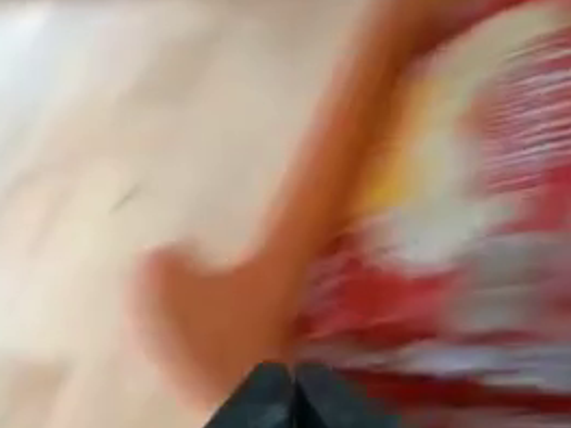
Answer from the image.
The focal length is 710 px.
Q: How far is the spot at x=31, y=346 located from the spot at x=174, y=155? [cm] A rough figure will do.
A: approx. 12 centimetres
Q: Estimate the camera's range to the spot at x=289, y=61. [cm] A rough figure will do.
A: approx. 38 centimetres
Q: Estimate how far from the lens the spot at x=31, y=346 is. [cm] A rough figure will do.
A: approx. 30 centimetres
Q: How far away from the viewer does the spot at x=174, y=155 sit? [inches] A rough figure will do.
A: approx. 14 inches
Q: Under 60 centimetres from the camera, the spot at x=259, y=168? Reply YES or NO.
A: YES
